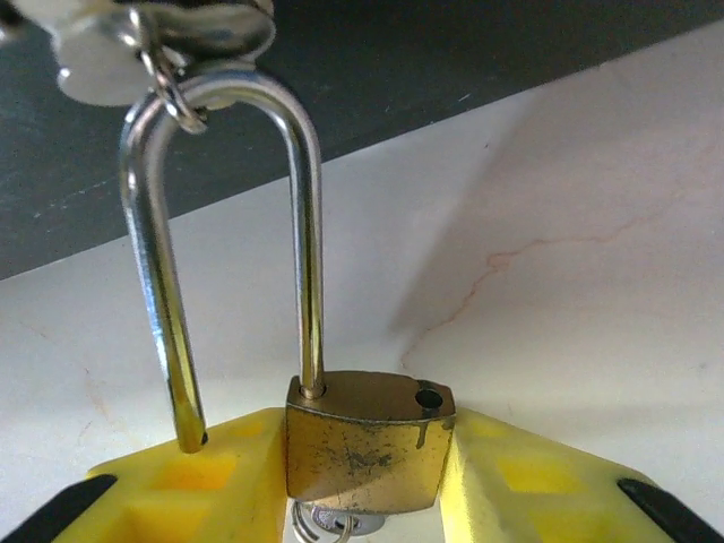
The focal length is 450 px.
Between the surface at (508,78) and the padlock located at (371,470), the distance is 8 cm.
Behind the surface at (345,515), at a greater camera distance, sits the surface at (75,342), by 2 cm.
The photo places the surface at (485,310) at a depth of 9 cm.
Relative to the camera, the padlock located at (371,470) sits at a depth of 8 cm.
